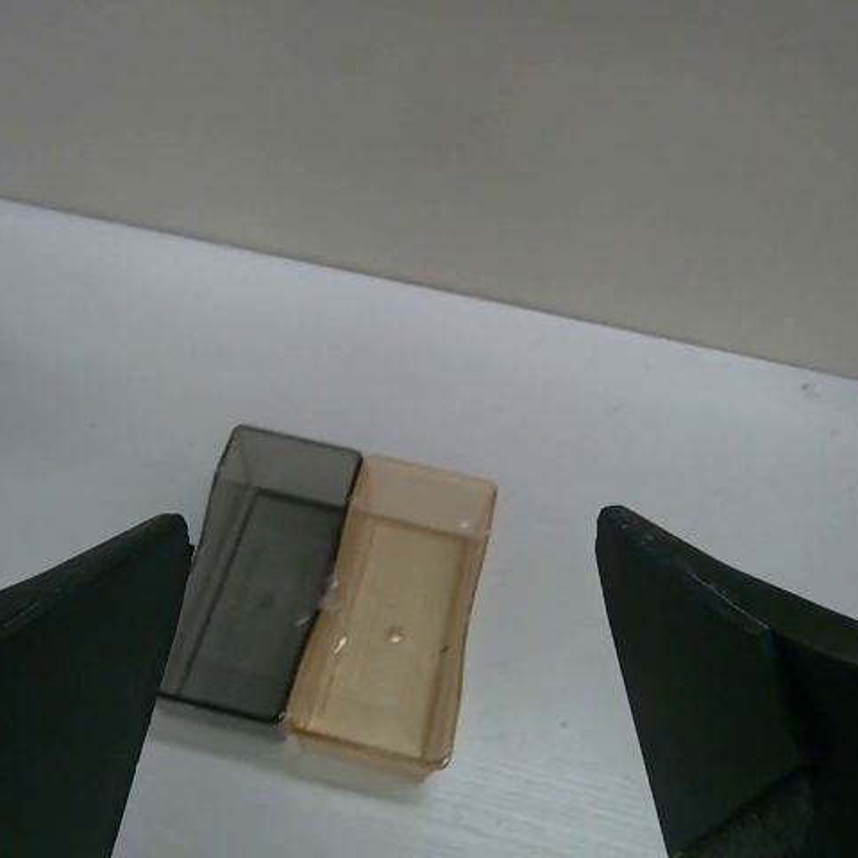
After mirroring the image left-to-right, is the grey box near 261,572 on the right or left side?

right

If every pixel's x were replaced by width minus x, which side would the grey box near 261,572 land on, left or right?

right

